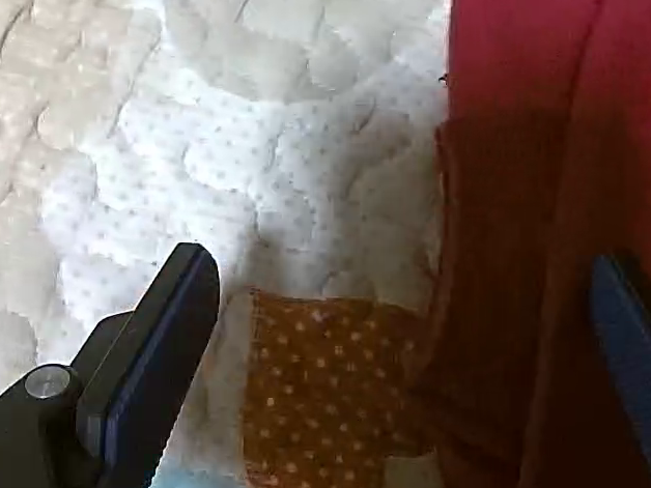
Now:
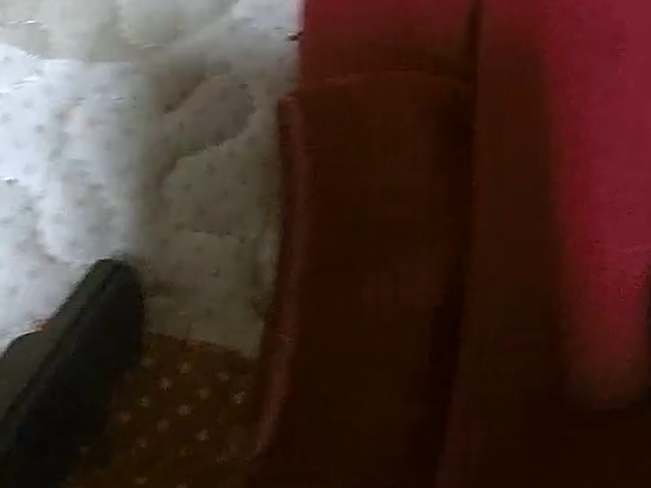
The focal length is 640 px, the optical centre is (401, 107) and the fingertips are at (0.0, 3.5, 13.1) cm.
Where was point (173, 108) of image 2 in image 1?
[355, 133]
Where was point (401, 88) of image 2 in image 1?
[526, 110]
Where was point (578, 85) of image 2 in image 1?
out of view
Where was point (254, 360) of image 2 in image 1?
[423, 317]
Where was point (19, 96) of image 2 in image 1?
[237, 128]
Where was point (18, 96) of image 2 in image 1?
[236, 128]
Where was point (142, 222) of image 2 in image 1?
[336, 215]
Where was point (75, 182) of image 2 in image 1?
[283, 189]
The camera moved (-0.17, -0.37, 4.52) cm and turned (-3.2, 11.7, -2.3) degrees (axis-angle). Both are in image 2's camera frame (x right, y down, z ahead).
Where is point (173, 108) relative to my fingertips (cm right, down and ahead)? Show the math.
Same point in image 1: (355, 133)
Lens distortion: too large to triangulate
Depth ≈ 12.5 cm
Right of the camera ≈ -4.7 cm
Down from the camera ≈ 0.0 cm
From the fingertips = (right, down, depth) - fingertips = (-4.7, 0.0, 12.5) - (0.0, 3.5, 13.1) = (-4.7, -3.5, -0.6) cm
Is that point where the fingertips would close? no
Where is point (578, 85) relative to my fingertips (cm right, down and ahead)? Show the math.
Same point in image 1: out of view, so can't triangulate
Depth ≈ 11.6 cm
Right of the camera = (x - centre x) * depth / focal length = (578 - 401) * 11.6 / 640 = 3.2 cm
Down from the camera = (y - centre y) * depth / focal length = (85 - 107) * 11.6 / 640 = -0.4 cm
From the fingertips = (right, down, depth) - fingertips = (3.2, -0.4, 11.6) - (0.0, 3.5, 13.1) = (3.2, -3.9, -1.5) cm
Is that point where the fingertips would close? no
